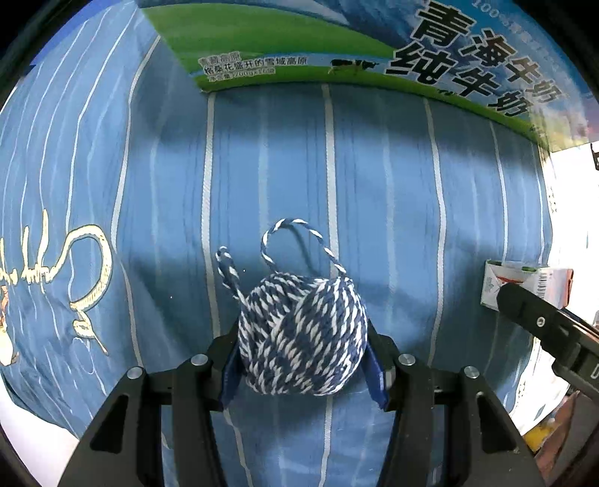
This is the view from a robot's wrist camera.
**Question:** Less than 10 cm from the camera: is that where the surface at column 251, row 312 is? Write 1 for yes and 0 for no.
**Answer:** 1

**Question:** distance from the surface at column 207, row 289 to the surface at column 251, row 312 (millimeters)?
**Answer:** 41 mm

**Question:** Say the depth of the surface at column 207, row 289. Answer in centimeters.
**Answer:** It's about 11.1 cm away.

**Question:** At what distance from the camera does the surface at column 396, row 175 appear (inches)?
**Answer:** About 4.4 in.

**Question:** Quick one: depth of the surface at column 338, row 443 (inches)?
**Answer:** I'd say 4.8 in.

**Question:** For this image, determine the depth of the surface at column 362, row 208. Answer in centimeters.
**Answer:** Around 11.1 cm.

